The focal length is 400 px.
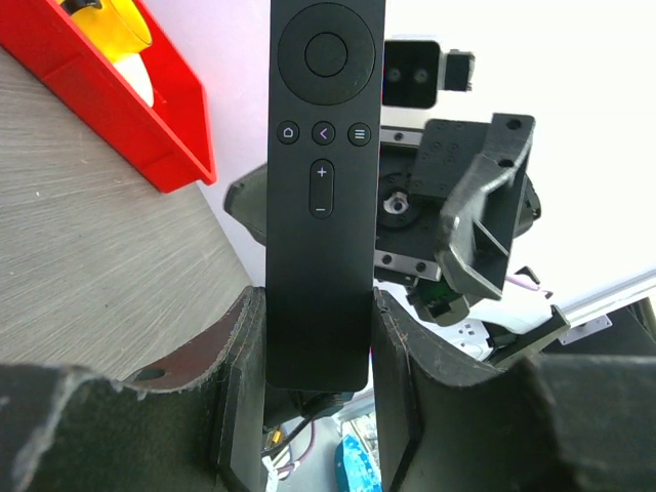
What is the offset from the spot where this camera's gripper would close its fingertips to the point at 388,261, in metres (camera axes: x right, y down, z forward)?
(0.038, -0.010, 0.087)

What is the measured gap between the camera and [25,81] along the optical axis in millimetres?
401

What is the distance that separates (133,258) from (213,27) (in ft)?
1.596

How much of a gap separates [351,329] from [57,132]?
1.393 feet

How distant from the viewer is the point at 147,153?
1.670 ft

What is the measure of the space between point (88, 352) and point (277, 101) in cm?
29.7

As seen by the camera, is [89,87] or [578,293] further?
[578,293]

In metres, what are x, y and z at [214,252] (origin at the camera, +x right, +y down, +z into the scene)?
(-0.186, 0.007, 0.656)

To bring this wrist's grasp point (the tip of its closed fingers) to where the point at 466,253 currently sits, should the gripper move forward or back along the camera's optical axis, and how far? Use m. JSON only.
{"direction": "forward", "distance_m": 0.029}

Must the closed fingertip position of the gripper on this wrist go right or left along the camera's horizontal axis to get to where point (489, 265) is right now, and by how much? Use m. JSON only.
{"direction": "right", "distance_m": 0.084}

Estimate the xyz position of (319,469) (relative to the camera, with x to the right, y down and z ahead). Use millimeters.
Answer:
(-16, 365, 658)

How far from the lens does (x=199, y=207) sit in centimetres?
68.0

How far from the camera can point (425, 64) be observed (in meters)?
0.250

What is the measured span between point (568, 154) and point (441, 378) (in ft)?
2.738

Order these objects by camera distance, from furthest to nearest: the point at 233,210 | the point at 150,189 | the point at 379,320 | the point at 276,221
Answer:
the point at 150,189 → the point at 233,210 → the point at 276,221 → the point at 379,320

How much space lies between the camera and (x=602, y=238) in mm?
790

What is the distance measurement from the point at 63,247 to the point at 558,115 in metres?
0.796

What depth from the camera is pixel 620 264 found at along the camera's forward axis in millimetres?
804

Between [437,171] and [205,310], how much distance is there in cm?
40.4

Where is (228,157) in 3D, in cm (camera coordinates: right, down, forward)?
(-19.2, -17.3, 76.5)

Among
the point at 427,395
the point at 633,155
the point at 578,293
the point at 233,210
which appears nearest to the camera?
the point at 427,395

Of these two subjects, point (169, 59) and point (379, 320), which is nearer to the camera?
point (379, 320)

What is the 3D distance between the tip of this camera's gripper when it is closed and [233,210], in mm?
59

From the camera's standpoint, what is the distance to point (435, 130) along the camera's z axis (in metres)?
0.240

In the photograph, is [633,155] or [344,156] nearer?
[344,156]

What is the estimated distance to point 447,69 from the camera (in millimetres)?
251

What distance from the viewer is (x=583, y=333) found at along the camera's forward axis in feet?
3.091
